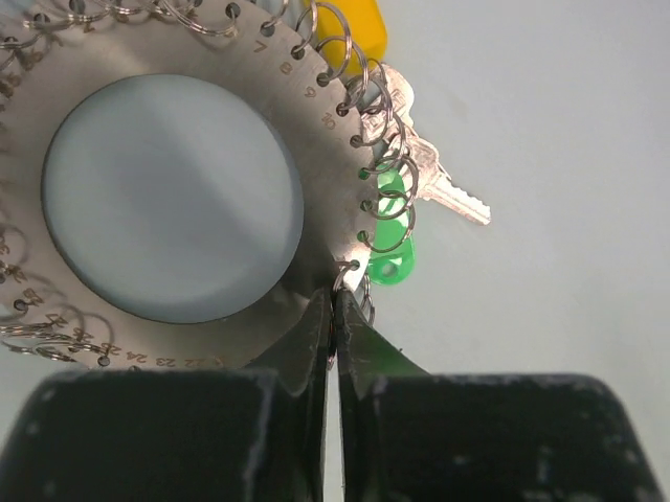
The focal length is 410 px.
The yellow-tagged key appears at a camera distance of 5.2 inches.
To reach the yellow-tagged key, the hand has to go right.
